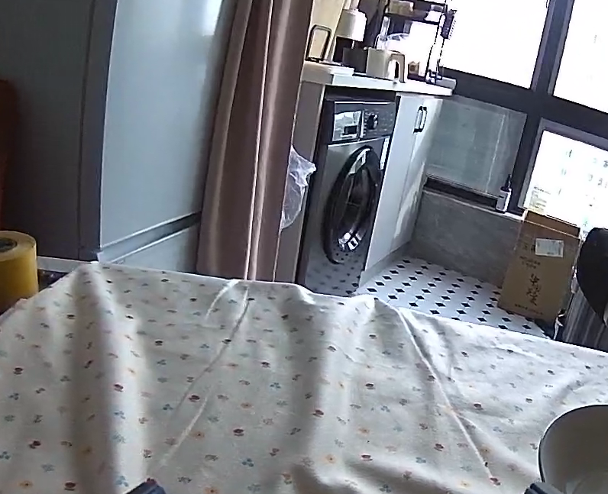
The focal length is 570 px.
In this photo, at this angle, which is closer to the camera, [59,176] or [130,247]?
[59,176]

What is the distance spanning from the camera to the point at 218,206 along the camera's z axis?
1.26 m

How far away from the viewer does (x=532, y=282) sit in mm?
2371

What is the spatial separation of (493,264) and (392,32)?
4.222 feet

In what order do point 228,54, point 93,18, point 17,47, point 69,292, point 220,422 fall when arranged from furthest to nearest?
point 228,54, point 17,47, point 93,18, point 69,292, point 220,422

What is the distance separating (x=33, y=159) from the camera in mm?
986

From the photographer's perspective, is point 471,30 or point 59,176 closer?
point 59,176

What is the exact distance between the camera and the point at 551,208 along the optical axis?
266.8 centimetres

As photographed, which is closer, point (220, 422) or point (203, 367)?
point (220, 422)

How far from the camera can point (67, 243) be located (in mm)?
997

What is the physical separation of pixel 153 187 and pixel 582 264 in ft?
3.10

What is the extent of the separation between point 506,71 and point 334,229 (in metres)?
1.45

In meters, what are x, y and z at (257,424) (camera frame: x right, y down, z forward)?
(-0.031, 0.115, 0.358)

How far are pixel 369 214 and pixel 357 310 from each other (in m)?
1.65

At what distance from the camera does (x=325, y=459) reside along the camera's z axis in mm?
328

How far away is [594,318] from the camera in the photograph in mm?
1195

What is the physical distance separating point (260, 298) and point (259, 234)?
84.7cm

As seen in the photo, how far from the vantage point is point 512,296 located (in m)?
2.42

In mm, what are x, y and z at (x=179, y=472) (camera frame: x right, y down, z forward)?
(-74, 127, 305)

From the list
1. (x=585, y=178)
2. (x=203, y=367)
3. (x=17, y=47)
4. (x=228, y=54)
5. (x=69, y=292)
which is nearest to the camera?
(x=203, y=367)

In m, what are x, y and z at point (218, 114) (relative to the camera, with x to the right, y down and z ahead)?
(-0.186, -0.289, 1.202)

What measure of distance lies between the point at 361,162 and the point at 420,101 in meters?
0.63

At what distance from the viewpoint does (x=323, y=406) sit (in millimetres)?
375
